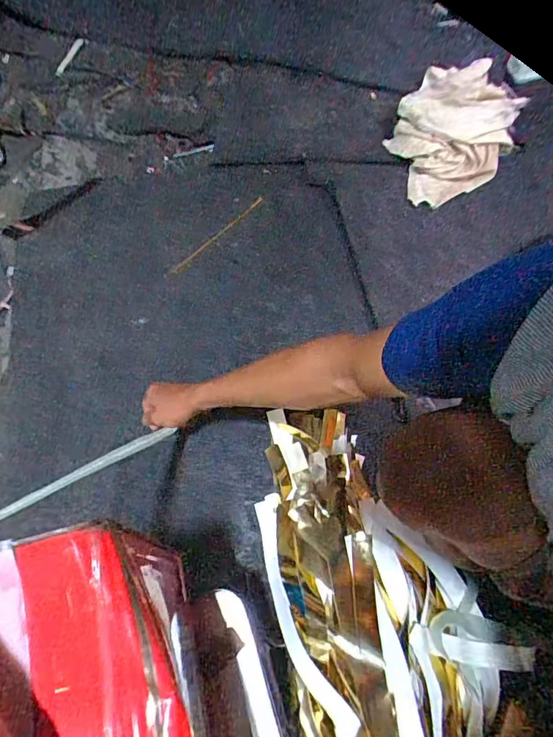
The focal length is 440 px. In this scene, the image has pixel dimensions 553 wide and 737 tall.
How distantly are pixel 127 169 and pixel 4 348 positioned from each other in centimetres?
47.4

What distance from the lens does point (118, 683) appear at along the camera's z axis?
0.21 meters

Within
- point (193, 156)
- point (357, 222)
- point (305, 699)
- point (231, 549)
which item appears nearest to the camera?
point (305, 699)

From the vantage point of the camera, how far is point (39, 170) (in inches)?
39.58

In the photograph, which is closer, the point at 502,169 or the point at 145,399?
the point at 145,399

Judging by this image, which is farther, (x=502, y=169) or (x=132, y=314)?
(x=502, y=169)

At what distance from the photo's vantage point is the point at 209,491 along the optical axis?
69.9cm

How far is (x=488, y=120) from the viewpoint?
34.57 inches

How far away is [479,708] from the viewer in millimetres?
557

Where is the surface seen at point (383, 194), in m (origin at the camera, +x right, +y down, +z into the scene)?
(0.213, -0.348, 0.879)

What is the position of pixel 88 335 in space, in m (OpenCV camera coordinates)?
(-0.339, -0.059, 0.791)

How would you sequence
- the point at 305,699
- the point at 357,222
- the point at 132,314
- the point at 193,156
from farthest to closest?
the point at 193,156, the point at 357,222, the point at 132,314, the point at 305,699

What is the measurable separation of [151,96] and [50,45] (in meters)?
0.36

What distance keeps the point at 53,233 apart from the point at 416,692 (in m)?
0.98

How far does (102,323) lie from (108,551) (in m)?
0.63

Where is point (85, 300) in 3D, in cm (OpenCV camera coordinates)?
(-34.7, -12.3, 79.7)

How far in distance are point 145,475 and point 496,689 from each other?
1.861 feet

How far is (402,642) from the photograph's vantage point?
21.57 inches

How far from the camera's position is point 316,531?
605mm

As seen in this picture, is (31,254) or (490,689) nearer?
(490,689)

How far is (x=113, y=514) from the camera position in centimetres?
67.2

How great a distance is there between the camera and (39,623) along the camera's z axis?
21.5cm

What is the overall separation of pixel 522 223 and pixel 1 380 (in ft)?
3.59
